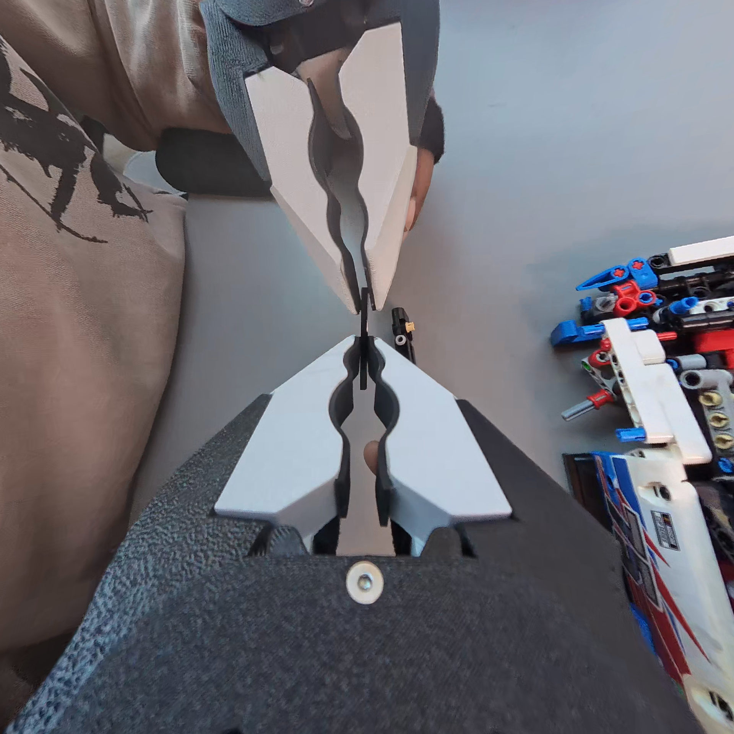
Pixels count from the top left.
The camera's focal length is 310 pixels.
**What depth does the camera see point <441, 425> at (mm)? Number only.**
85

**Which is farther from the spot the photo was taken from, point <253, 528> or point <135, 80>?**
point <135, 80>

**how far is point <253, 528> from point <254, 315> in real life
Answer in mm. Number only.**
205

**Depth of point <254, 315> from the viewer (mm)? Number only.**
241

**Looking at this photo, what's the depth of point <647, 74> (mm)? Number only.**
182

